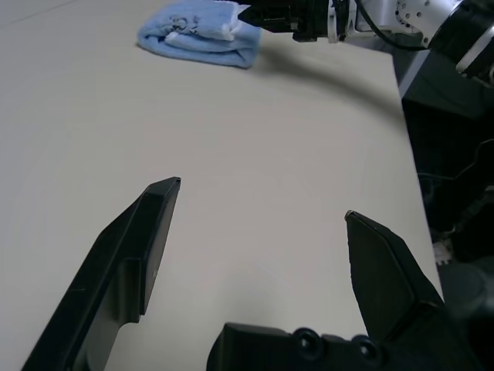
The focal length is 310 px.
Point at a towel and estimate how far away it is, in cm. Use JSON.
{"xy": [203, 35], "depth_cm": 44.2}
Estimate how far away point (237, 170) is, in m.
0.298
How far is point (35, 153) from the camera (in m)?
0.276
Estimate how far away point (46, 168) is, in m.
0.264
